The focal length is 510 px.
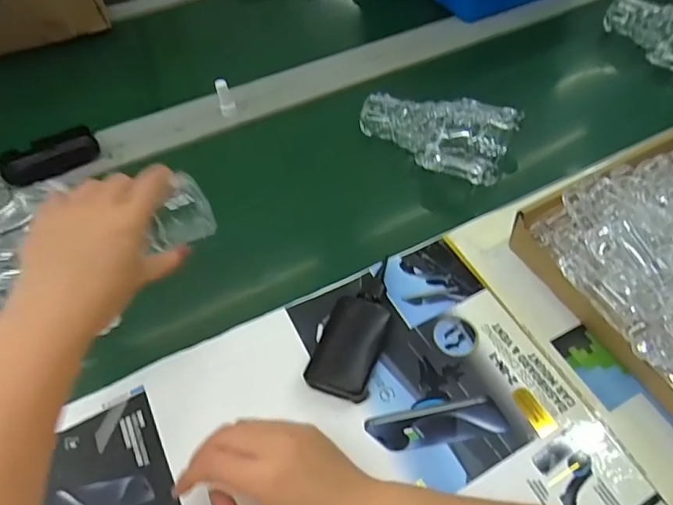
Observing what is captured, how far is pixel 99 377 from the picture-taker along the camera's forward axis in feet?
2.158

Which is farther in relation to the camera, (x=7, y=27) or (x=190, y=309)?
(x=7, y=27)

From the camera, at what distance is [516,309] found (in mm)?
486

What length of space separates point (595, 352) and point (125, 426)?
0.414 m

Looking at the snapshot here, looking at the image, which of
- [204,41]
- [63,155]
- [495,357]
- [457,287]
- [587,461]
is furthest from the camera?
[204,41]

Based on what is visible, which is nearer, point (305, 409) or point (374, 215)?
point (305, 409)

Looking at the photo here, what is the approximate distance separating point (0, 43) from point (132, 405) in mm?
648

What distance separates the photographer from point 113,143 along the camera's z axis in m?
0.679

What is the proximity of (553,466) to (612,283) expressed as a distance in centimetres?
15.9

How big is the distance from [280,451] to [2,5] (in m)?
0.781

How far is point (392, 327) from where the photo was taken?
1.579ft

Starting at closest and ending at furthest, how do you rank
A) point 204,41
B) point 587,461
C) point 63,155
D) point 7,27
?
point 587,461
point 63,155
point 7,27
point 204,41

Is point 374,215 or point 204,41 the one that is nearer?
point 374,215

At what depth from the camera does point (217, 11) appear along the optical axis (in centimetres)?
100.9

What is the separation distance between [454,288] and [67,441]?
1.194 feet

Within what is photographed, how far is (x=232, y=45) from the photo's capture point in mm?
1052

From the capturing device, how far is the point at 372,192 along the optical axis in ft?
2.210

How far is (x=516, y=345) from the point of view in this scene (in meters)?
0.460

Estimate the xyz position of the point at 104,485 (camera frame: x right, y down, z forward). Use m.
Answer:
(-0.181, 0.183, 0.416)

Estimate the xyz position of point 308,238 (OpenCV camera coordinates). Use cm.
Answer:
(-3.8, -1.9, 70.8)

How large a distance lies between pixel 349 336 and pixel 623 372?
0.244 metres

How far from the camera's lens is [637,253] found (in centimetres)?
41.9

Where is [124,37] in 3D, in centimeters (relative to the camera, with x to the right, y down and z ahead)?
(-38.1, -38.8, 95.8)
